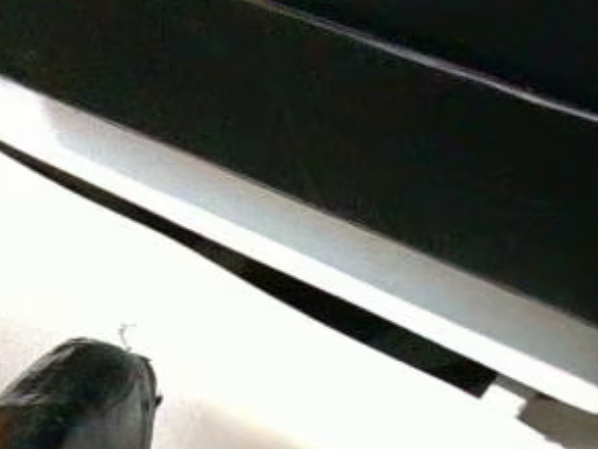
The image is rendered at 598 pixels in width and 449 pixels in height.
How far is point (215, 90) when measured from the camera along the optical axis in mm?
125

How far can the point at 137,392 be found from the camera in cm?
9.2

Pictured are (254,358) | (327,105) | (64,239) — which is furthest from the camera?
(64,239)

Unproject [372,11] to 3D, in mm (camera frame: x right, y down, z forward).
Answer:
(9, -25, 103)

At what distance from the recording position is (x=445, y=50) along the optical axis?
9.9cm

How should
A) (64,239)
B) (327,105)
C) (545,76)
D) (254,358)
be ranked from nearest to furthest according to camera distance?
(545,76)
(327,105)
(254,358)
(64,239)

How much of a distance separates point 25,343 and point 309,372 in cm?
6.2

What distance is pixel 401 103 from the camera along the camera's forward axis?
10.6cm

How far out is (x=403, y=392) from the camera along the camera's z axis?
0.13 meters

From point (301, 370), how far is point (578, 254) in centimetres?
5.0

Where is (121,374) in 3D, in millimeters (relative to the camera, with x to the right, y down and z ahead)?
(-19, 16, 88)

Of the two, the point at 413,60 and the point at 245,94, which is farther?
the point at 245,94

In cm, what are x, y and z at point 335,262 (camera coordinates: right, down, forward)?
(0.6, 0.6, 13.5)

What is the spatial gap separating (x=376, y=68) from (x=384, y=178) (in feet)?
0.05

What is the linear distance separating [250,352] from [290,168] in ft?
0.10

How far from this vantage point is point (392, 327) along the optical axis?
0.14 m

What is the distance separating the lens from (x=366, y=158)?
11.4 centimetres

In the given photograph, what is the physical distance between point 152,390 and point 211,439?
0.139 ft

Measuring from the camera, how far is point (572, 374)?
0.381 feet

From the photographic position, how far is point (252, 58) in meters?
0.12

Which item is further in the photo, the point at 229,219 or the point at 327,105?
the point at 229,219

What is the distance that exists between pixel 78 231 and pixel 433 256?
0.234 feet

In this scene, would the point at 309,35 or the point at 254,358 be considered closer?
the point at 309,35
